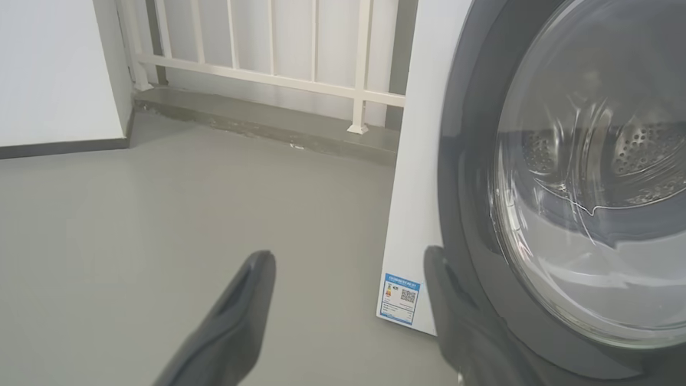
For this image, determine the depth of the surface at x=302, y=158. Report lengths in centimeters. 142.5 cm.
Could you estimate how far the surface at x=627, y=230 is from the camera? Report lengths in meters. 0.502 m.
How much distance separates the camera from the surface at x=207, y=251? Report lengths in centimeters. 91.3 cm.
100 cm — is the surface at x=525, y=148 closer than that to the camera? Yes.
